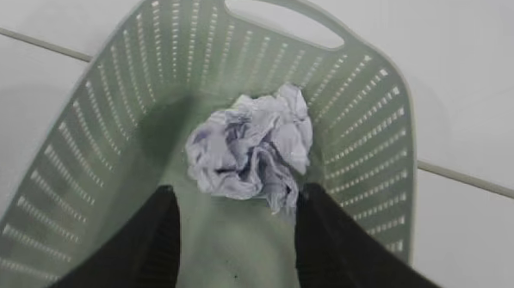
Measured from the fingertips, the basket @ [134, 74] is 0.14 metres away.
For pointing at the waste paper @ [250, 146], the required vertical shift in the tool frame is down.
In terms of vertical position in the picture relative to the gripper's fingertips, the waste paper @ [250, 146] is further up.
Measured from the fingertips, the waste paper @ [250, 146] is 0.12 metres away.
